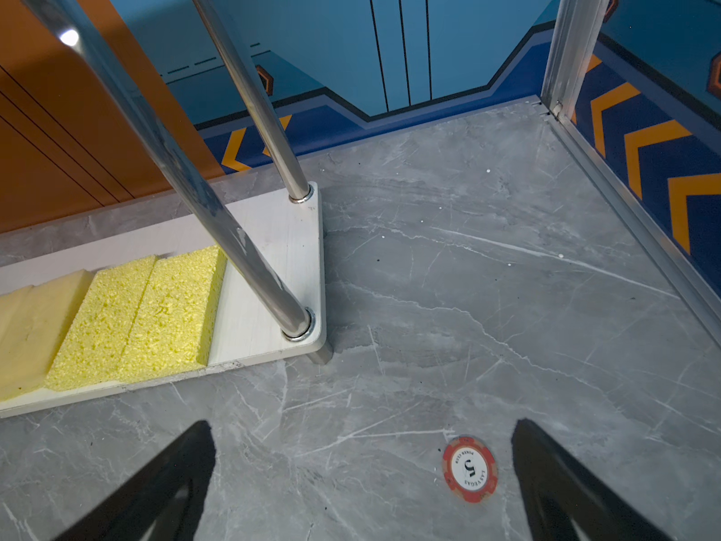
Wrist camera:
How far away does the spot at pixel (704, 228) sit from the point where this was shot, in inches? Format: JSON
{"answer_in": 11.8}
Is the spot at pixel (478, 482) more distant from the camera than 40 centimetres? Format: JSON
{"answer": false}
